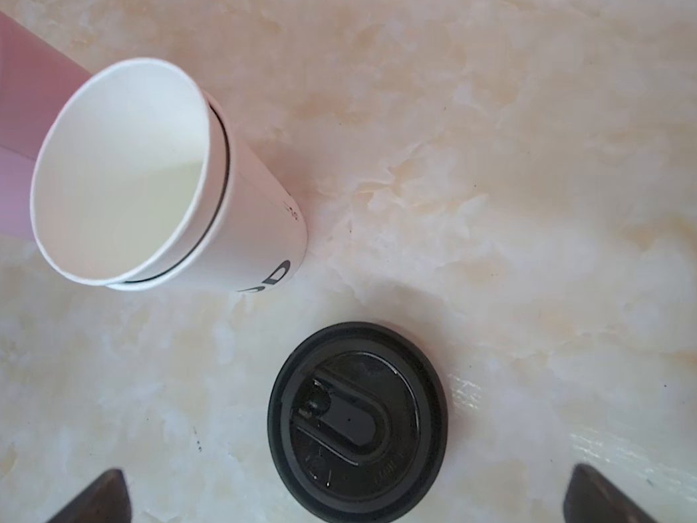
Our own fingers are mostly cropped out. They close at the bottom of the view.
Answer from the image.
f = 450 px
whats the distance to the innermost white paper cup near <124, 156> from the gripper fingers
Around 17.7 cm, I'd say.

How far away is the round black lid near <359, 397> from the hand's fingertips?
About 12.6 cm.

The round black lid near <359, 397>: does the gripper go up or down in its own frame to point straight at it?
Go down.

